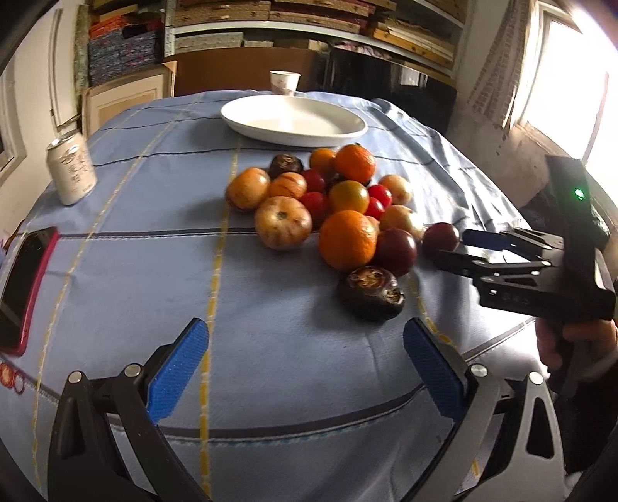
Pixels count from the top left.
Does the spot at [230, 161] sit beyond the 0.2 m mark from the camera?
Yes.
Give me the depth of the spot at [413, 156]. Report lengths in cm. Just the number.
40.3
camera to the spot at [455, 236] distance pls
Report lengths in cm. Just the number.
20.0
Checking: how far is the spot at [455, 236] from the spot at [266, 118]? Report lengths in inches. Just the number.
15.3
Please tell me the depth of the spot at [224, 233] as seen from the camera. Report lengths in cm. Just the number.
20.3
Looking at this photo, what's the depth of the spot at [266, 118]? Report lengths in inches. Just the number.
15.8
